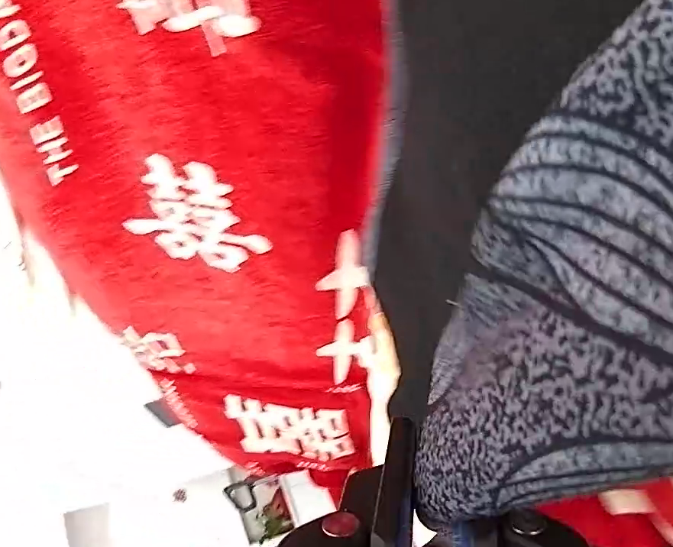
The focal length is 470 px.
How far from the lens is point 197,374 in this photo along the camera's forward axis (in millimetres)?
1030

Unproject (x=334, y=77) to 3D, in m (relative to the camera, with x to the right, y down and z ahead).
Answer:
(-0.009, -0.197, 0.451)

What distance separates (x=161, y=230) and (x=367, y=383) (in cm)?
52.7

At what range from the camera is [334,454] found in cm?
144.4

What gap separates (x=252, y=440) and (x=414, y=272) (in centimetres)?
114.7

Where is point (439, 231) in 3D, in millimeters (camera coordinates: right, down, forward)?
(69, -29, 313)

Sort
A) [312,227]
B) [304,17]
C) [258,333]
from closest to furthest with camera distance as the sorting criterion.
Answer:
[304,17] < [312,227] < [258,333]

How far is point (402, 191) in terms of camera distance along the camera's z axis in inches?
15.20

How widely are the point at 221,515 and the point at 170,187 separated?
3.179 m

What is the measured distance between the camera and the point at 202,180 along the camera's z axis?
571 millimetres

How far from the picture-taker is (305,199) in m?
0.582

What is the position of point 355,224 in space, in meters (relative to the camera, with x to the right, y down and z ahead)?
(0.025, -0.065, 0.631)

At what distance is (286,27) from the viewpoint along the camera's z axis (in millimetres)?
401

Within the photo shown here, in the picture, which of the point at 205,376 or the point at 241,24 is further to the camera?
the point at 205,376

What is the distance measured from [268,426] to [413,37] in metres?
1.171

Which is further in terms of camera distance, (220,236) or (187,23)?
(220,236)

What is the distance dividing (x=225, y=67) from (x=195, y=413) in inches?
40.48

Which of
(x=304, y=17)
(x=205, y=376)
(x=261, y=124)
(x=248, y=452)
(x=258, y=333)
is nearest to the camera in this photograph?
(x=304, y=17)

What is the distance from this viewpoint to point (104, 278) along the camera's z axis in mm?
737

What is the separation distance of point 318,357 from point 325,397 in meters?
0.237

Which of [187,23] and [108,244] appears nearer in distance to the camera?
[187,23]

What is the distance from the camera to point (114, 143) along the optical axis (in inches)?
20.90

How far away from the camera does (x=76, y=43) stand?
1.371ft
